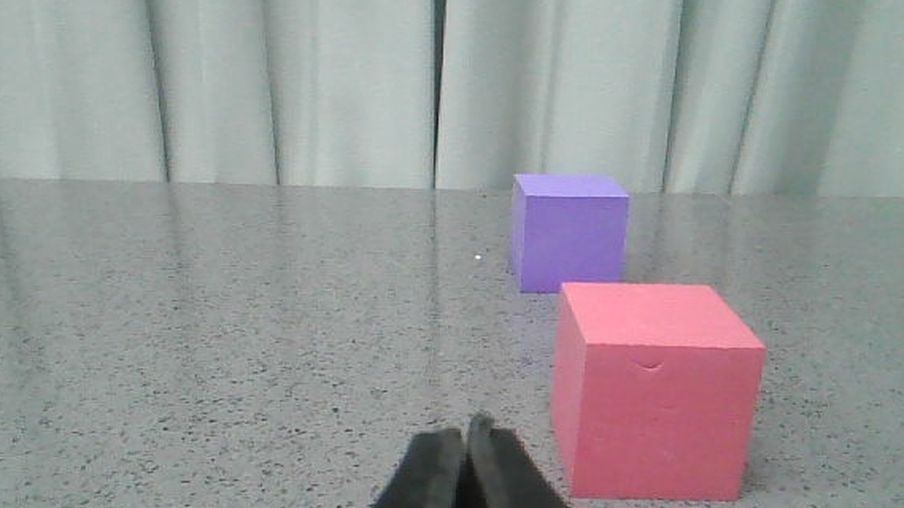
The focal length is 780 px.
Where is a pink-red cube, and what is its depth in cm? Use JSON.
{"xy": [656, 380], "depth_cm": 25.6}
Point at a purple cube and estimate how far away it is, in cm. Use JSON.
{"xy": [567, 237], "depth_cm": 45.3}
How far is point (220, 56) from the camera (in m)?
0.664
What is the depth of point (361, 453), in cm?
29.6
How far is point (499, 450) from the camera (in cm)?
11.0
